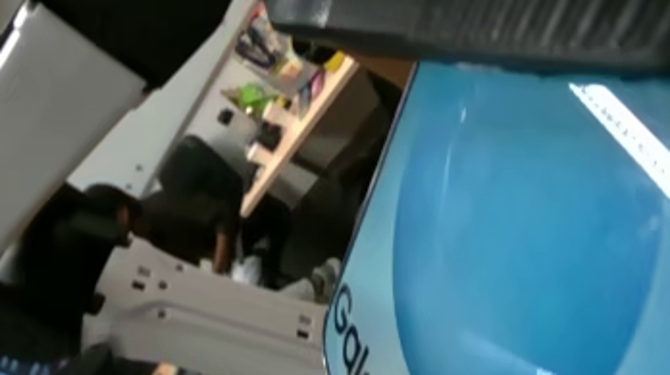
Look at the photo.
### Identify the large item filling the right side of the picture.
A shiny blue printed surface, possibly packaging

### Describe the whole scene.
The view is tilted and blurry, with a glossy blue surface with dark lettering close to the camera and a dark ridged object above it. Behind it, a person in dark clothing is bent over near a pale panel with small holes. A light wooden surface holding colorful clutter is in the background.

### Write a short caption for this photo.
Tilted view of a cluttered workspace

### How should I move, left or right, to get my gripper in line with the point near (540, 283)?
right

